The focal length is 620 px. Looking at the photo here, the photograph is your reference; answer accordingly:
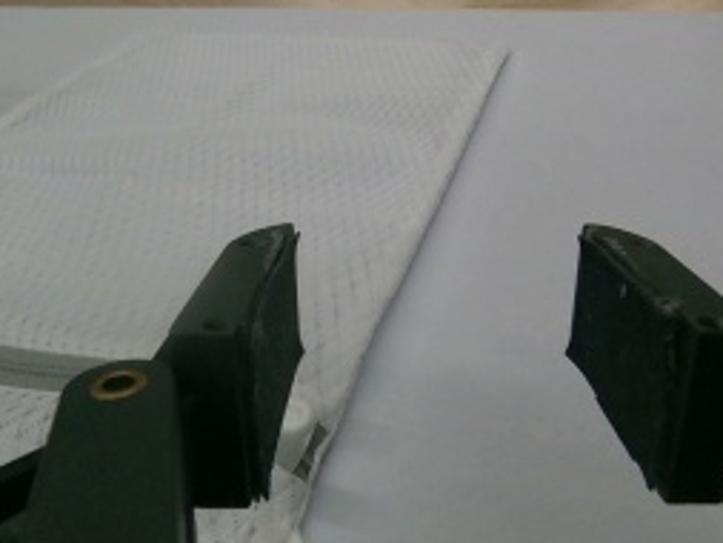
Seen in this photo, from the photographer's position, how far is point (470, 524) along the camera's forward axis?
15.5cm

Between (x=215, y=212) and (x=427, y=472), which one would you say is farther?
(x=215, y=212)

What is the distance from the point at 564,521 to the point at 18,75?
0.477 m

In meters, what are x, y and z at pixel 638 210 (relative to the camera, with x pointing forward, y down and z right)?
(0.241, -0.025, 0.111)

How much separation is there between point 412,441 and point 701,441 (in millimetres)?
108

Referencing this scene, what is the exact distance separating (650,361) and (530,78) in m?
0.296

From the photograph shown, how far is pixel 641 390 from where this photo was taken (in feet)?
0.271

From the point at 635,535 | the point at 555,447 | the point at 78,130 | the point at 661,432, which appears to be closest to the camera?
the point at 661,432

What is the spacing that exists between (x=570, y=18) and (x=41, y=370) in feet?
1.221

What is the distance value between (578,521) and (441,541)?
3.4 cm

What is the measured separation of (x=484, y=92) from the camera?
13.08 inches

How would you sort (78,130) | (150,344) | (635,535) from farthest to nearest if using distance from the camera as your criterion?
(78,130), (150,344), (635,535)

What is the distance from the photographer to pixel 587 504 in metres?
0.154

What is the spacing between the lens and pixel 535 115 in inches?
12.22

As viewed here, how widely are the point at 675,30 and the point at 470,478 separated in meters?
0.335

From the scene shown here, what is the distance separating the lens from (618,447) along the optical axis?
0.164 meters

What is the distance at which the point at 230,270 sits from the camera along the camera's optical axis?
0.293ft

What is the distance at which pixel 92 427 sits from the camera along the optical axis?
6.4 cm

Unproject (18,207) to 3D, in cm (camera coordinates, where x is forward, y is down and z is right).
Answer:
(30.8, -3.1, -16.4)

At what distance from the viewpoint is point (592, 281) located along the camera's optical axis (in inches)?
3.82

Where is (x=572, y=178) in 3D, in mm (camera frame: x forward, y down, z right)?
(264, -40, 92)

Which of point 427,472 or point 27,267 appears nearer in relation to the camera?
point 427,472

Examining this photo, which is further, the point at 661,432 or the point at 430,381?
the point at 430,381
